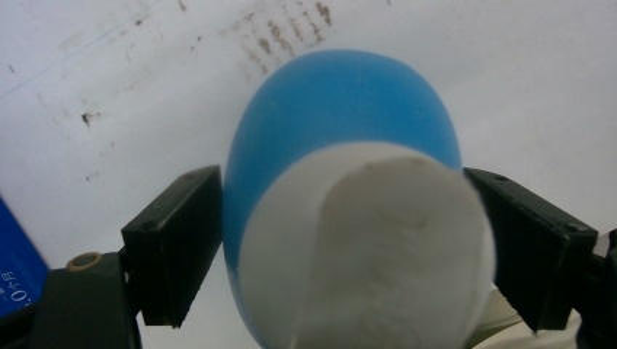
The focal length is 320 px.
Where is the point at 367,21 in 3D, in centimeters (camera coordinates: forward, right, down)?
(21.3, 4.0, -10.4)

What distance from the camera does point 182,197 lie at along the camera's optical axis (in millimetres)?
82

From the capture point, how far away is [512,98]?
8.71 inches

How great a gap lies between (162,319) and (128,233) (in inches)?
0.91

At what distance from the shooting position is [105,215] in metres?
0.230

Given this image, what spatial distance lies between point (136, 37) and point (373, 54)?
0.531ft

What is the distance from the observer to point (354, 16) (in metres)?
0.212

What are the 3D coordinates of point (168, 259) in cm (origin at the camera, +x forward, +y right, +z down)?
(7.1, -3.2, 1.9)

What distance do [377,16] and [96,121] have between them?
0.208 metres

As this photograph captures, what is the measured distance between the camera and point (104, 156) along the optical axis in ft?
0.736

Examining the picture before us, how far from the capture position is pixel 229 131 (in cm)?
22.3

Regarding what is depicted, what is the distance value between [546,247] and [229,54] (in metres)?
0.206

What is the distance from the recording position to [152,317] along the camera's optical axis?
0.074 meters

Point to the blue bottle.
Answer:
[342,131]

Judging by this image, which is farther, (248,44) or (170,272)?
(248,44)

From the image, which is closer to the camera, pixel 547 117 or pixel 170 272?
pixel 170 272

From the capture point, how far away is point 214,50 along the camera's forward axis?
0.215 metres
